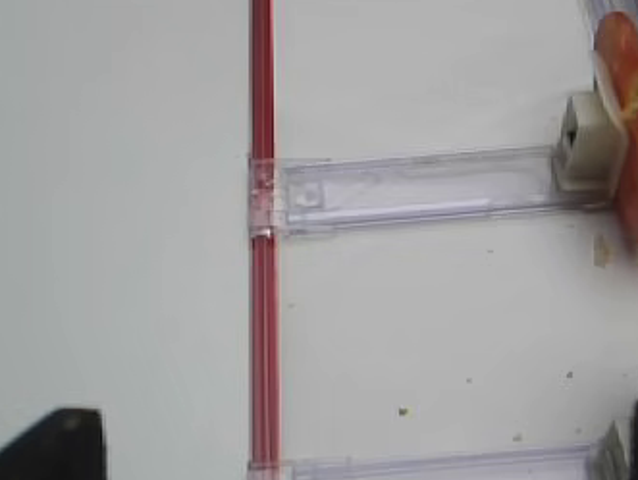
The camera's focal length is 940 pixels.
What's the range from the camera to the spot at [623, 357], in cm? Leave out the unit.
35.5
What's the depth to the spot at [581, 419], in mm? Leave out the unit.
343
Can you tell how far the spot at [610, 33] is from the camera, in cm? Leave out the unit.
37.1
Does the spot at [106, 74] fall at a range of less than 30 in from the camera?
Yes.
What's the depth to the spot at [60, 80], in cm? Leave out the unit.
46.0
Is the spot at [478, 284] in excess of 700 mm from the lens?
No.
